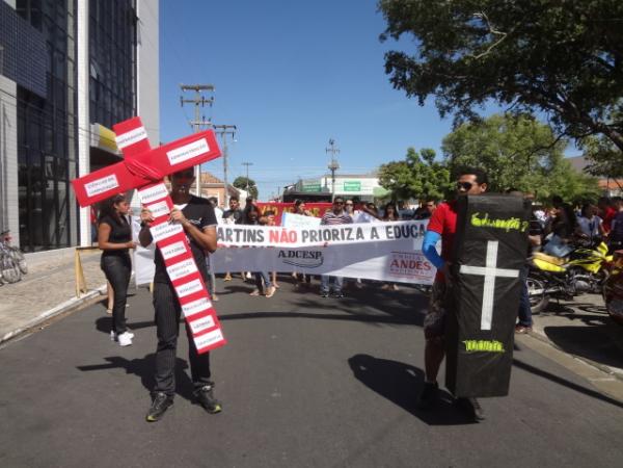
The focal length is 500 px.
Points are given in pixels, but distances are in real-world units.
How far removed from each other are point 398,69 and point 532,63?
2893 millimetres

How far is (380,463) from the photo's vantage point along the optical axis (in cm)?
316

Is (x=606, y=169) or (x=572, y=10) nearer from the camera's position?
(x=572, y=10)

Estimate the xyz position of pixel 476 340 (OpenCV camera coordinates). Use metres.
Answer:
(1.16, 0.75, 3.50)

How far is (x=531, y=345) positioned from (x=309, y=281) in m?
5.55

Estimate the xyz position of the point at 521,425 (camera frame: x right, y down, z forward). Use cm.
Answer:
(159, 145, 374)

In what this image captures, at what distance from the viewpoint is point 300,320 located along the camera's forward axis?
7203 millimetres

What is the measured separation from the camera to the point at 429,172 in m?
48.9

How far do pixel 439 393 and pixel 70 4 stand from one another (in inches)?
812

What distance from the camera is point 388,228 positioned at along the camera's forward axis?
7.56m

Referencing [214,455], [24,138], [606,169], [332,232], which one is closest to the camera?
[214,455]

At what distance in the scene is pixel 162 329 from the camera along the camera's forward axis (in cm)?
382

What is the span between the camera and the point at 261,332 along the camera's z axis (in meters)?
6.54

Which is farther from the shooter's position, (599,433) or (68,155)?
(68,155)

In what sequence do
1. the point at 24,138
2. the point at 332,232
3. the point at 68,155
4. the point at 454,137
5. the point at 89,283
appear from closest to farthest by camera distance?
the point at 332,232 → the point at 89,283 → the point at 24,138 → the point at 68,155 → the point at 454,137

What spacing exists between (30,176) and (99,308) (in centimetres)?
957

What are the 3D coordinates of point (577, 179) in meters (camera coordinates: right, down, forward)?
(26.43, -5.41, 49.12)

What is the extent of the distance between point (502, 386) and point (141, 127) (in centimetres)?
333

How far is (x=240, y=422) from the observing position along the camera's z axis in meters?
3.73

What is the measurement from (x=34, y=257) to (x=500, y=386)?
15446 millimetres

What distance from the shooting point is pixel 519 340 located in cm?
639

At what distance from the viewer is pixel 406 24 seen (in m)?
10.3

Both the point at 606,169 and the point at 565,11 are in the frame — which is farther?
the point at 606,169
